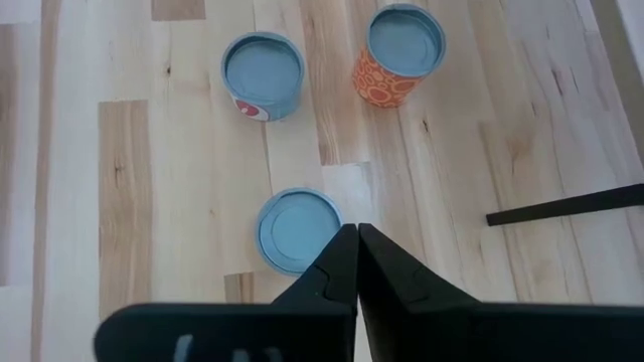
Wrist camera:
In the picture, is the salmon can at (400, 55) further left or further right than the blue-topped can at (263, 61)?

right

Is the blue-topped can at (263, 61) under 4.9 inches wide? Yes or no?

yes

